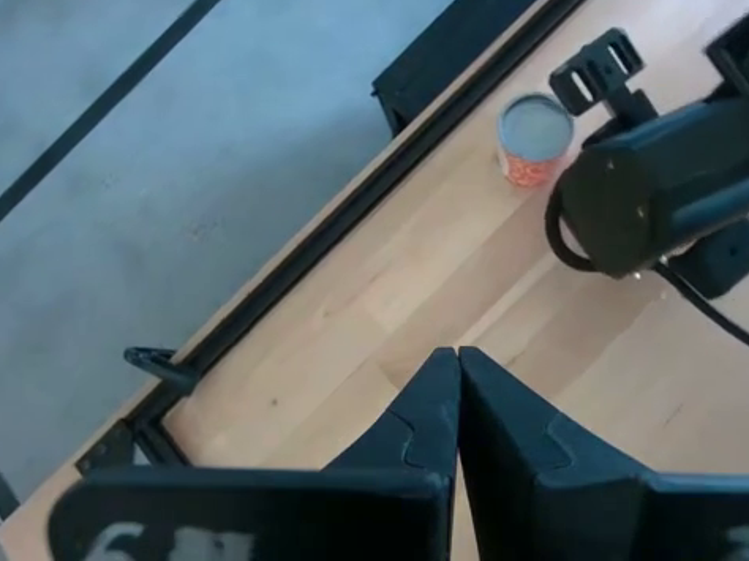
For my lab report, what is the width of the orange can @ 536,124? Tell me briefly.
Something like 59 mm.
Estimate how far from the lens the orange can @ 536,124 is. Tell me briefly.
Maybe 432 mm.
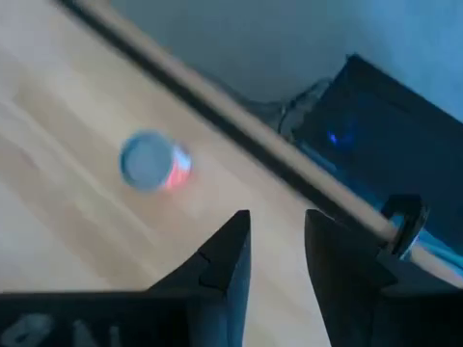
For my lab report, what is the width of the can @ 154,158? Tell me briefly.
Something like 79 mm.
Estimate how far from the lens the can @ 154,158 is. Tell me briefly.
Maybe 335 mm.
